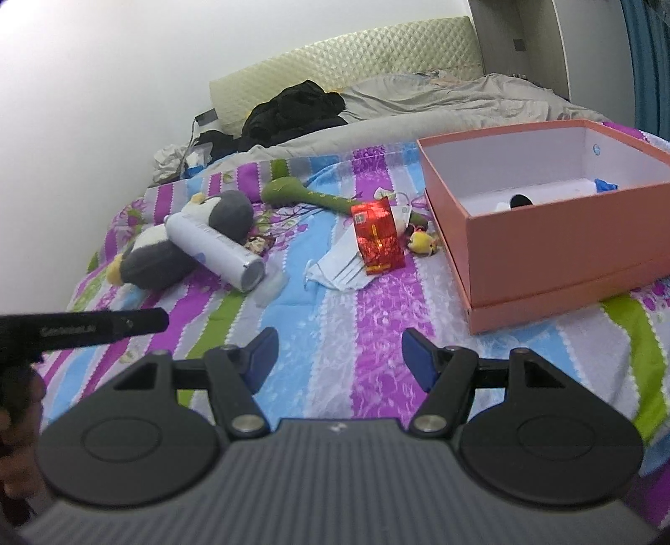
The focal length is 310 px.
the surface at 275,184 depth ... 70.6 cm.
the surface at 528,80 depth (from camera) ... 164.0 cm.
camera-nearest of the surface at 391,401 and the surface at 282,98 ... The surface at 391,401.
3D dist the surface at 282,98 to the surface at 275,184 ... 58.4 cm.
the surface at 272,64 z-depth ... 170.2 cm.
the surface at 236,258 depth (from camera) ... 43.5 cm.
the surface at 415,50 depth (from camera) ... 160.4 cm.
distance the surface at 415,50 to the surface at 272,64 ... 91.6 cm.
